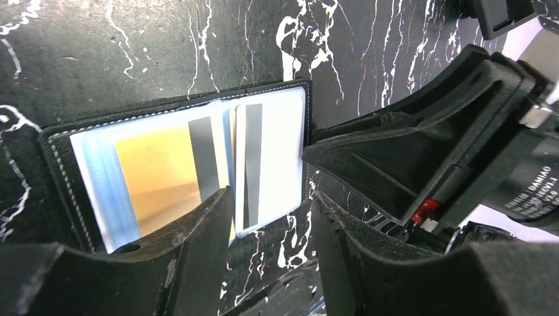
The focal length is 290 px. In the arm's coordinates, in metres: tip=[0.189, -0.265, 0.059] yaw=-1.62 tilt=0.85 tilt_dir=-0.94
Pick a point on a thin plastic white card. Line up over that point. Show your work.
Thin plastic white card: at (277, 164)
Spot straight below the gripper: (231, 172)
Gap right in the picture ≈ 0.036 m
Gap up in the picture ≈ -0.004 m
Picture right, in the arm's axes = (cos(yaw), sin(yaw)) = (cos(-1.62), sin(-1.62)) = (-0.049, -0.999)
Picture up, in the arm's axes = (-sin(yaw), cos(yaw)) = (0.999, -0.049)
Move = gap right · picture right + gap up · picture up = 0.036 · (-0.049, -0.999) + (-0.004) · (0.999, -0.049) = (-0.006, -0.036) m
New position = tip + move = (0.189, -0.265) + (-0.006, -0.036) = (0.183, -0.301) m
Length of the move = √((-0.006)² + (-0.036)²) = 0.036 m
Lined up before moving (within 0.02 m)? 0.036 ≥ 0.02, so no
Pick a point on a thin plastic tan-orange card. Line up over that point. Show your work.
Thin plastic tan-orange card: at (158, 175)
Spot straight below the gripper: (231, 172)
Gap right in the picture ≈ -0.042 m
Gap up in the picture ≈ 0.010 m
Picture right, in the arm's axes = (cos(yaw), sin(yaw)) = (cos(-1.62), sin(-1.62)) = (-0.049, -0.999)
Picture up, in the arm's axes = (-sin(yaw), cos(yaw)) = (0.999, -0.049)
Move = gap right · picture right + gap up · picture up = -0.042 · (-0.049, -0.999) + 0.010 · (0.999, -0.049) = (0.012, 0.041) m
New position = tip + move = (0.189, -0.265) + (0.012, 0.041) = (0.201, -0.224) m
Length of the move = √(0.012² + 0.041²) = 0.043 m
Lined up before moving (within 0.02 m)? 0.043 ≥ 0.02, so no
